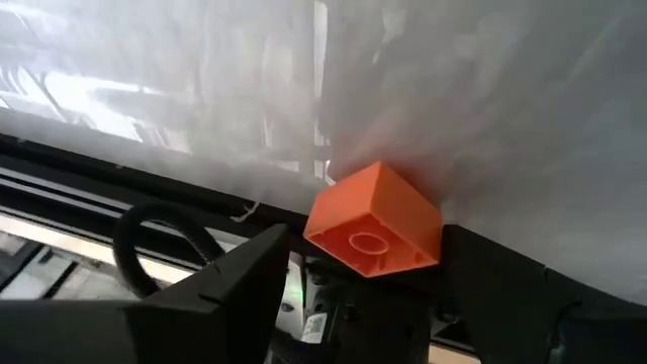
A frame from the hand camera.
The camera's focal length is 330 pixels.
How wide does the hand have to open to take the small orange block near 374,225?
Looks like 4.4 centimetres.
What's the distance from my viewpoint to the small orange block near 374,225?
Looks like 9.9 centimetres.
